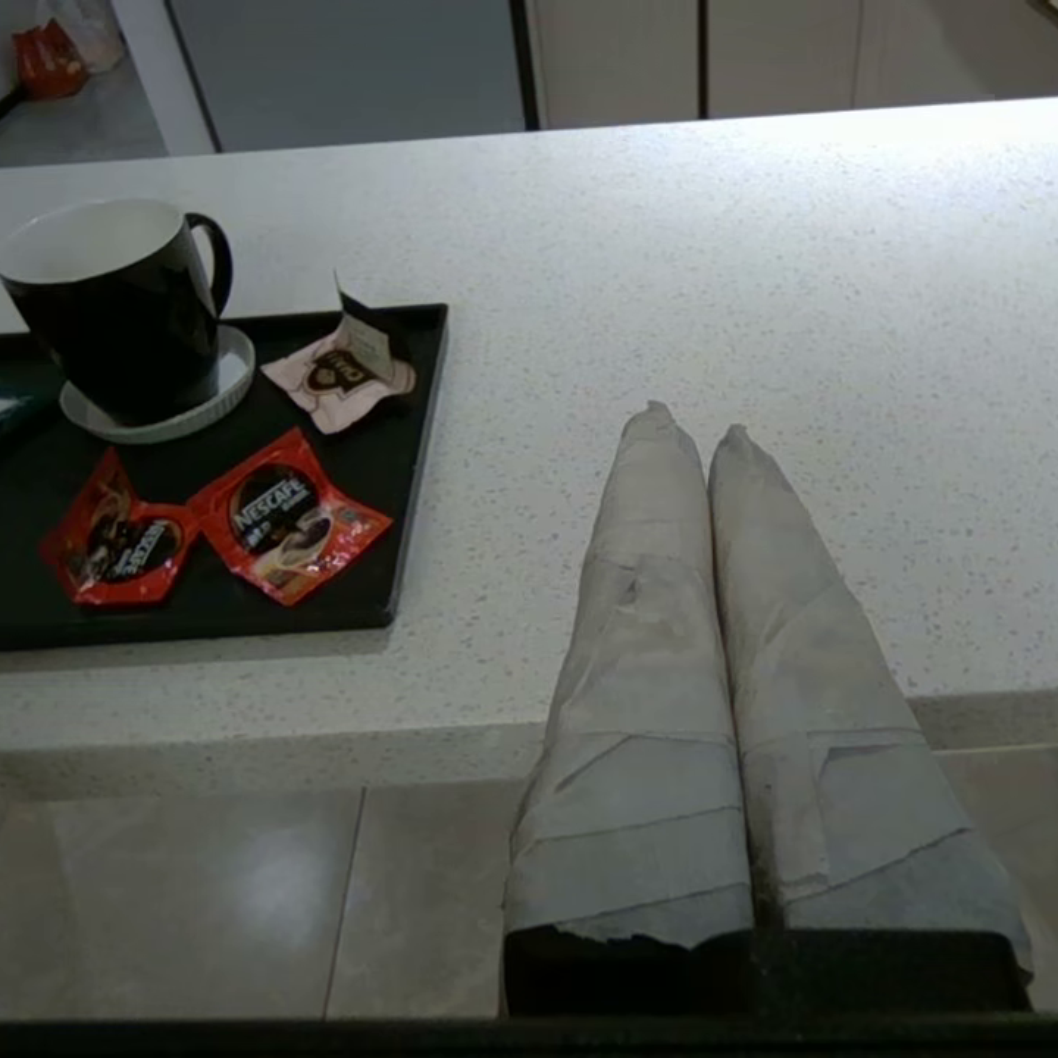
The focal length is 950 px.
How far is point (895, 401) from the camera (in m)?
0.47
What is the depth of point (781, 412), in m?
0.47
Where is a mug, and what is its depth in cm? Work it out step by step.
Pixel: (119, 303)
Edge pixels: (86, 204), (188, 408)
Apparent size = √((188 - 86)² + (408 - 204)²) = 228 px
Physical size ≈ 10.4 cm
Distance = focal length × physical size / apparent size = 950 × 10.4 / 228 = 43.3 cm
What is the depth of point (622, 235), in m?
0.60
